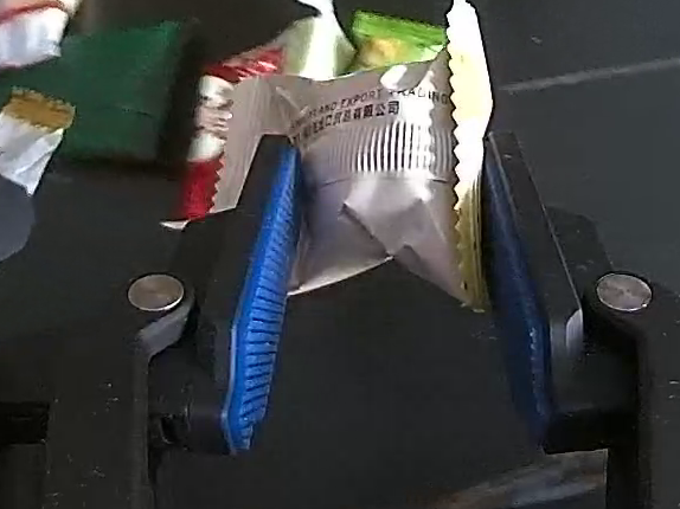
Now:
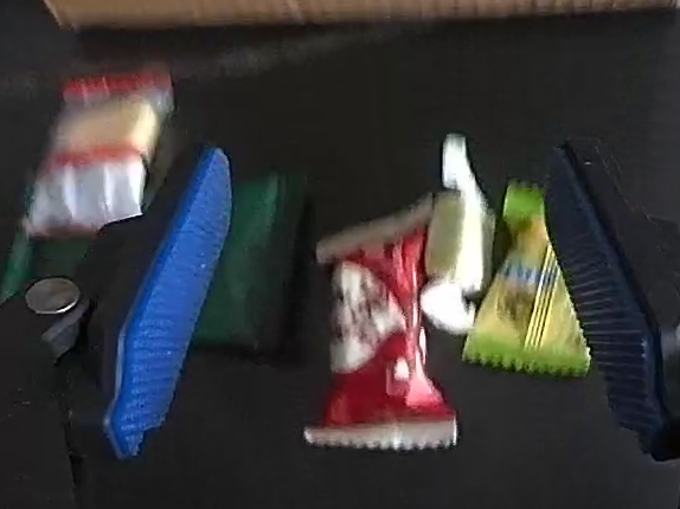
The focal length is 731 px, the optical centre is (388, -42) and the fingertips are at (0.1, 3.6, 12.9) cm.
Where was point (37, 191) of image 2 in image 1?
out of view
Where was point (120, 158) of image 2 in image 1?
[44, 11]
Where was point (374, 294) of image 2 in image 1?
[231, 96]
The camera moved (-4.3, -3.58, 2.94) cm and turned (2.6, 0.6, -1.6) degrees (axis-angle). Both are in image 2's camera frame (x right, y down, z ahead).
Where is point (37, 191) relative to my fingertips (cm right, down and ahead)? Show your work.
In image 1: out of view, so can't triangulate
Depth by eye ≈ 20.9 cm
Right of the camera ≈ -11.4 cm
Down from the camera ≈ 7.6 cm
Offset = (right, down, depth) - fingertips = (-11.4, 7.6, 20.9) - (0.1, 3.6, 12.9) = (-11.5, 4.0, 8.0) cm
Between the fingers? no
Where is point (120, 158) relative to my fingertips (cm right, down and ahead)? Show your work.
In image 1: (44, 11)
Lens distortion: too large to triangulate
Depth by eye ≈ 20.9 cm
Right of the camera ≈ -8.3 cm
Down from the camera ≈ 6.2 cm
Offset = (right, down, depth) - fingertips = (-8.3, 6.2, 20.9) - (0.1, 3.6, 12.9) = (-8.4, 2.6, 8.0) cm
Between the fingers? no
